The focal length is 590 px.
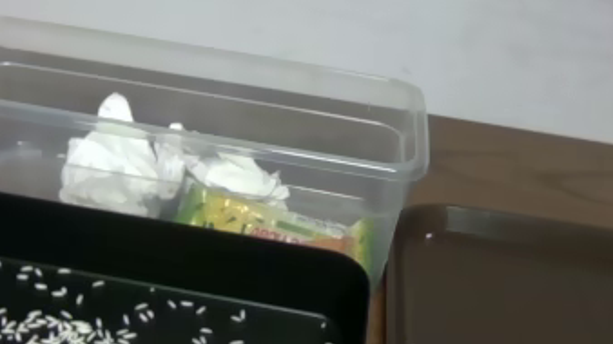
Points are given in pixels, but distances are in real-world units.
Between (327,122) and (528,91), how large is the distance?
271 mm

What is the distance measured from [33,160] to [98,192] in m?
0.04

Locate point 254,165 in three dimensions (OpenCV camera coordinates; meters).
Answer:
(-0.026, -0.003, 0.308)

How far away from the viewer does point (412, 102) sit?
1.279ft

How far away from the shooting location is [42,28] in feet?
1.41

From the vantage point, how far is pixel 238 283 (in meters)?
0.34

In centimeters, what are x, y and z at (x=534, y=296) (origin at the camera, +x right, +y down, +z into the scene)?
(14.8, 8.1, 37.3)

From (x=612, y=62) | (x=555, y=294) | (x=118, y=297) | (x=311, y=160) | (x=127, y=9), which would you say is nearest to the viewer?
(x=311, y=160)

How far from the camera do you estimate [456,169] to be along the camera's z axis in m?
0.52

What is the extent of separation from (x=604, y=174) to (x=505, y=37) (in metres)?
0.16

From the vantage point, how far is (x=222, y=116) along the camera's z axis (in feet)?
1.43

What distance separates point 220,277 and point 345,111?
6.02 inches

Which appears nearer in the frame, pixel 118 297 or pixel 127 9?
pixel 118 297

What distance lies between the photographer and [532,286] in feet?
1.25

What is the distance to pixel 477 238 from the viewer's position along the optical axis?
0.43 m

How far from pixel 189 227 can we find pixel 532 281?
0.23m

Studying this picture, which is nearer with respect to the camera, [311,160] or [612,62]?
[311,160]

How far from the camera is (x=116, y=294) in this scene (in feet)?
1.10

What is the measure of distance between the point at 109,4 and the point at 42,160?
32.9 centimetres

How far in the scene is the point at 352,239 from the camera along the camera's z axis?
1.096ft

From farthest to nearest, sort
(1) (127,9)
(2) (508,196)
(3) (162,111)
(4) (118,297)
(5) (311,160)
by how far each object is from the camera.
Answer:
(1) (127,9) > (2) (508,196) > (3) (162,111) > (4) (118,297) > (5) (311,160)

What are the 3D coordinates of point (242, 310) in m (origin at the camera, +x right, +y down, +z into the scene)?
(-0.036, 0.079, 0.334)

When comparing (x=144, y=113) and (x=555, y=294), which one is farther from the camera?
(x=144, y=113)
